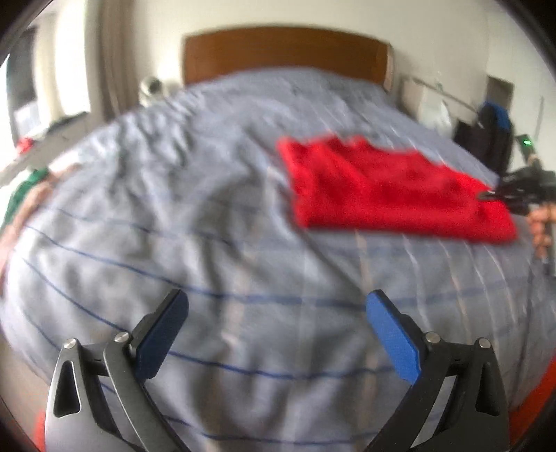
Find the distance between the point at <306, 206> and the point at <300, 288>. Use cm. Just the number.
8.1
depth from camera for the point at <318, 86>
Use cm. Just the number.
106.9
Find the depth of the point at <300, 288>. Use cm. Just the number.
14.1
